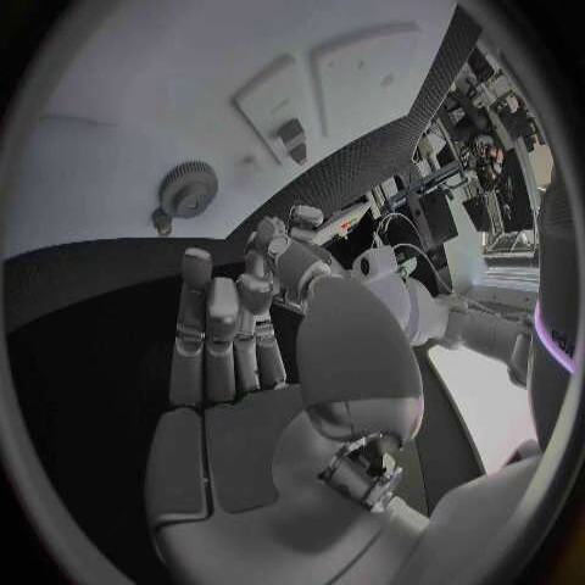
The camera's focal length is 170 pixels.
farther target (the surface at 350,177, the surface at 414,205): The surface at 414,205.
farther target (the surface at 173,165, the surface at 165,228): The surface at 165,228.
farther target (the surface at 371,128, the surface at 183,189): The surface at 371,128.
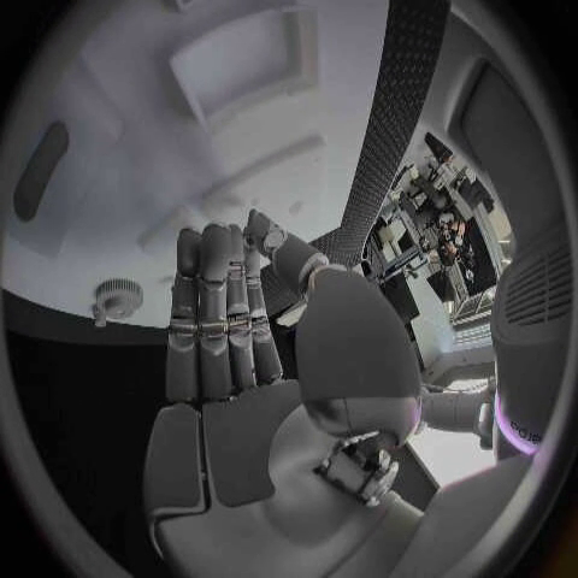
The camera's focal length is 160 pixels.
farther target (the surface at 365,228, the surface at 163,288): The surface at 365,228.
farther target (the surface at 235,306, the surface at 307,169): The surface at 307,169.
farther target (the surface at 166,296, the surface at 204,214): The surface at 166,296.
